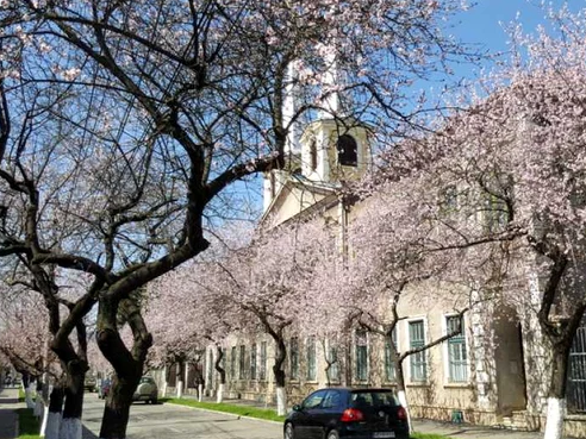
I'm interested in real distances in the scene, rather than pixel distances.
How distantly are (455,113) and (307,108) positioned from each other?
3.84m

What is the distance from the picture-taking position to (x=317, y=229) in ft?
86.9

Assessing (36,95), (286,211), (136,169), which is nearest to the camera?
(36,95)

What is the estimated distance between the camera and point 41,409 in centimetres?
2942

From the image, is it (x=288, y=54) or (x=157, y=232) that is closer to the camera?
(x=288, y=54)

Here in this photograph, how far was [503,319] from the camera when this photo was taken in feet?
63.3

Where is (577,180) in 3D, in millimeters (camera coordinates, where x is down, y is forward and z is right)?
(-685, 11523, 4949)

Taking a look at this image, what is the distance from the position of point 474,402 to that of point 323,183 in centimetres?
1348

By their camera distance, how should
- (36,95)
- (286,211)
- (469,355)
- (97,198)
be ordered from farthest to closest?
1. (286,211)
2. (469,355)
3. (97,198)
4. (36,95)

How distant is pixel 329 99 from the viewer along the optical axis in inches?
275

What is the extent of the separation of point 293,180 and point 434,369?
14.9 meters

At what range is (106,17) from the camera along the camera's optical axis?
21.5ft

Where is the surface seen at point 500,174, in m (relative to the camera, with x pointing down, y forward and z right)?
(-0.88, 12.89, 4.04)

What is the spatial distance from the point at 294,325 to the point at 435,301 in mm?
6996

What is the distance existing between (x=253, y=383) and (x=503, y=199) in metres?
29.3

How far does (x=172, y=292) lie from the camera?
31.9 meters

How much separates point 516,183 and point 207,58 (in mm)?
7482

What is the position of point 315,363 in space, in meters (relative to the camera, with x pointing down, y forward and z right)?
(6.64, 30.82, 1.02)

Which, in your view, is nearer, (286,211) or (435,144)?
(435,144)

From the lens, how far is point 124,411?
8.32m

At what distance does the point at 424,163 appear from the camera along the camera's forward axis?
43.1 feet

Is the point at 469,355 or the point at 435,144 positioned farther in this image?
the point at 469,355

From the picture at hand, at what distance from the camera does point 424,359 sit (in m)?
22.7
